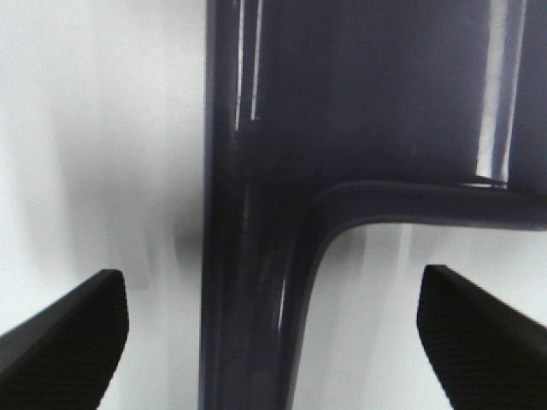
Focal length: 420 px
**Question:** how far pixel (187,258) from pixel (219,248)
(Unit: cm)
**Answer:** About 1.1 cm

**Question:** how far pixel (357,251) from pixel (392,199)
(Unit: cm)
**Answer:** About 2.2 cm

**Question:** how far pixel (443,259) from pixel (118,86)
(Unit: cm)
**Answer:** About 11.3 cm

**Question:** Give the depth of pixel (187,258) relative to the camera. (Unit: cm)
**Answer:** About 13.6 cm

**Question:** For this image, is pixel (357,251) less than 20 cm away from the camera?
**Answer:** Yes

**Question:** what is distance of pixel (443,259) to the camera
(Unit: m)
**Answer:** About 0.138 m

